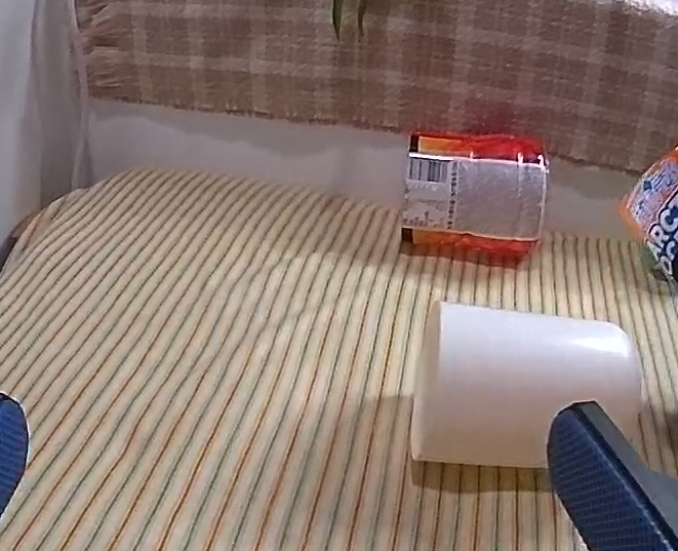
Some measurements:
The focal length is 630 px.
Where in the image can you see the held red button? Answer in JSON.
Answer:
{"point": null}
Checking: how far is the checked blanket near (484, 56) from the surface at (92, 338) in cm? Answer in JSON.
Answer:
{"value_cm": 32.1}
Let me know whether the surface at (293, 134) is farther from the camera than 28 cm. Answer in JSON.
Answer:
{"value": true}
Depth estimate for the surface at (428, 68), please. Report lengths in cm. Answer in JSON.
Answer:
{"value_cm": 43.6}
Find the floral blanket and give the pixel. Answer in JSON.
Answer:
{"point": null}
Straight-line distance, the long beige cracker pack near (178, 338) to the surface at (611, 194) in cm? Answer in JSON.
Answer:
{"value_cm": null}
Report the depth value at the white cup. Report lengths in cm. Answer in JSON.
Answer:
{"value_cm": 25.4}
